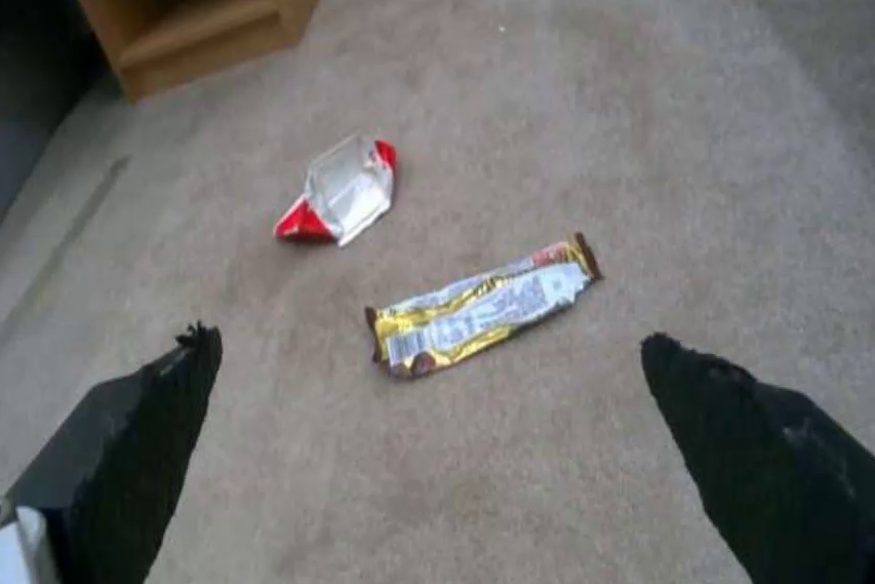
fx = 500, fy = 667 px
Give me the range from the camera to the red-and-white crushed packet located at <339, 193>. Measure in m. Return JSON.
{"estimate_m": 0.568}
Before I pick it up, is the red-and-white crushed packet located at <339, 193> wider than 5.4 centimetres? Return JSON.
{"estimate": true}
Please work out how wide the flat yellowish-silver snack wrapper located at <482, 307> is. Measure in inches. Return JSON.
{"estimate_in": 2.6}
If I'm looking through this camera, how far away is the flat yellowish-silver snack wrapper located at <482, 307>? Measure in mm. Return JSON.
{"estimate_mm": 439}
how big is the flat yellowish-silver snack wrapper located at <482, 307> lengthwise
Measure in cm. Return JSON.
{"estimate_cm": 20.2}
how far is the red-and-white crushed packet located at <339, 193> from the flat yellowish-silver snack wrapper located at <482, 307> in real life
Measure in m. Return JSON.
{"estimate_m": 0.216}
